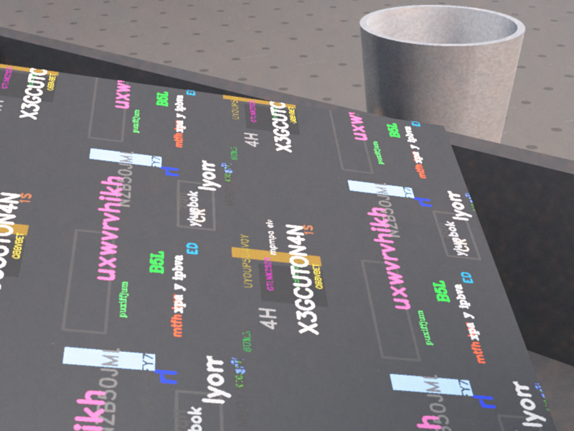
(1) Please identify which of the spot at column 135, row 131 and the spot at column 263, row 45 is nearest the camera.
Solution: the spot at column 135, row 131
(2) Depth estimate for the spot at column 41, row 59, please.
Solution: ~45.9 centimetres
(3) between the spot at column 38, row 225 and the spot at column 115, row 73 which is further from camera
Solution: the spot at column 115, row 73
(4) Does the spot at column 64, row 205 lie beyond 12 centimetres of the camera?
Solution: yep
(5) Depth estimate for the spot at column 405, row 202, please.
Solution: ~25.4 centimetres
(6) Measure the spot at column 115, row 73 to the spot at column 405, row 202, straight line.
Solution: ~21.7 centimetres
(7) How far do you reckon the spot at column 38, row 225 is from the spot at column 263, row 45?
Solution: ~53.4 centimetres
